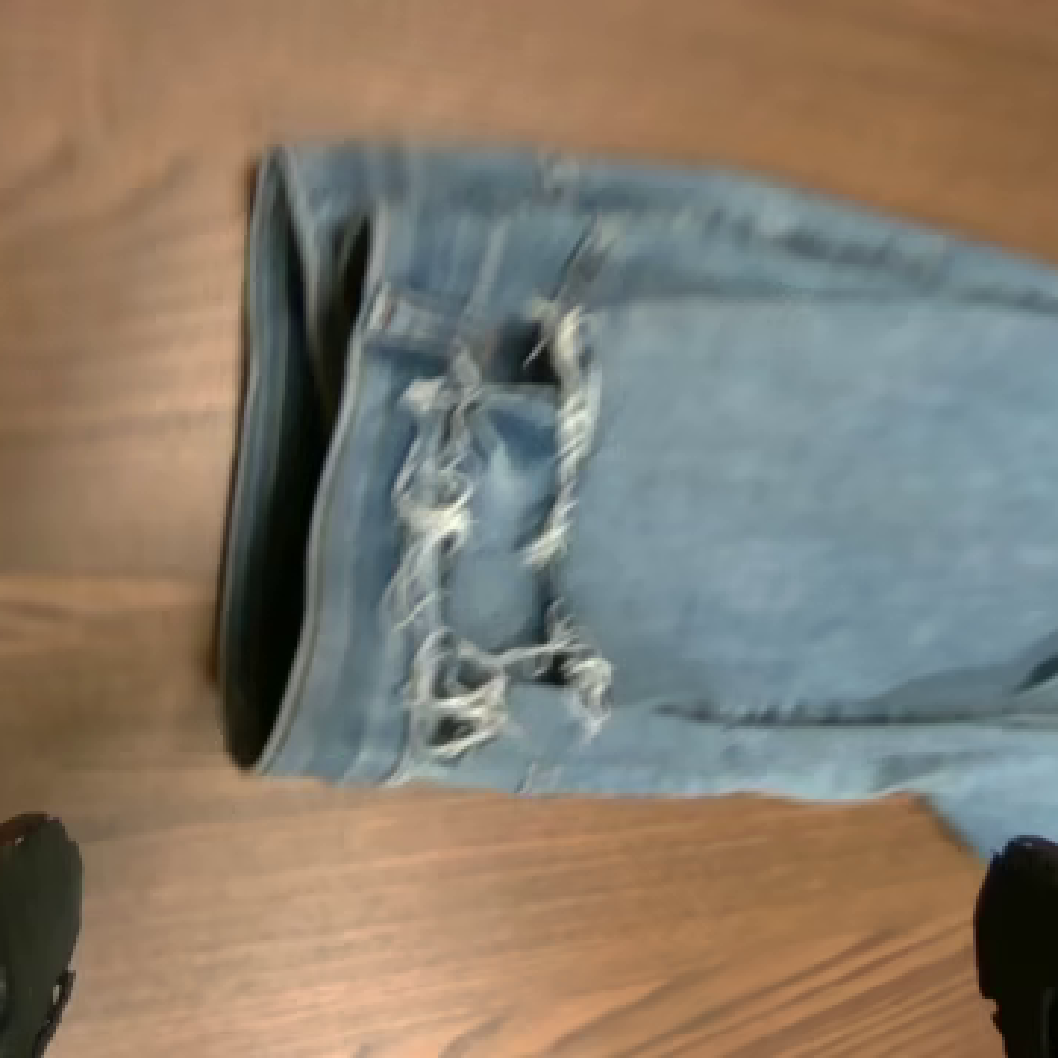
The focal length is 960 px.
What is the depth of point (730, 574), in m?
0.352
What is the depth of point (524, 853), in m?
0.339
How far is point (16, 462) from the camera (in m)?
0.267
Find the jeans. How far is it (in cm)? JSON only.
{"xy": [827, 504], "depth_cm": 36.8}
